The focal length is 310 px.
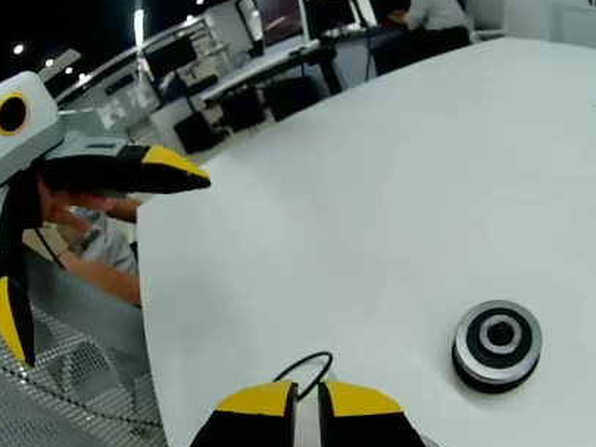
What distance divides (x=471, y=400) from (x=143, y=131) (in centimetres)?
481.2

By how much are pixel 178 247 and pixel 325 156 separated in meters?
0.194

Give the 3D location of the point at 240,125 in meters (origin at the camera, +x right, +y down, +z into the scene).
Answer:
(-0.644, -1.090, 3.308)

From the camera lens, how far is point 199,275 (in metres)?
0.256

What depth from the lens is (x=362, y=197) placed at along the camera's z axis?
0.262m

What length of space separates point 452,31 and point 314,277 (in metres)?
2.038

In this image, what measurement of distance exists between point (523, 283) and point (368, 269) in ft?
0.321

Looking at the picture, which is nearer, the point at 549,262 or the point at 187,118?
the point at 549,262

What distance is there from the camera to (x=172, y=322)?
21.8 centimetres

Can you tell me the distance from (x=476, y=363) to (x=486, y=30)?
2232mm

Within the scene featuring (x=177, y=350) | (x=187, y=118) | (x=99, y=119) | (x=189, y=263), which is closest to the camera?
(x=177, y=350)

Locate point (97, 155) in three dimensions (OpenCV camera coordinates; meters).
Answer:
(-0.133, -0.046, 0.172)

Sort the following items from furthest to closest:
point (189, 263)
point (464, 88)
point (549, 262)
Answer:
point (464, 88)
point (189, 263)
point (549, 262)

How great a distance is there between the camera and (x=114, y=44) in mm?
3523

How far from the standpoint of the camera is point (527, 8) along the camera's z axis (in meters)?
1.152

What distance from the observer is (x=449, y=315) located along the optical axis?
14.5 cm

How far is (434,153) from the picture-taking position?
279 mm

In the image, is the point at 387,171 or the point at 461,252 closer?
the point at 461,252

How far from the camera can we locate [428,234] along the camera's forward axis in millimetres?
198

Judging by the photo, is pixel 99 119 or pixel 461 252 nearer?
pixel 461 252

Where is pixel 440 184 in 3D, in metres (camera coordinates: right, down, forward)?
(0.118, -0.033, 0.237)

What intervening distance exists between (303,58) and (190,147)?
122.86 inches

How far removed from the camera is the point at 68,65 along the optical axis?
10.520ft
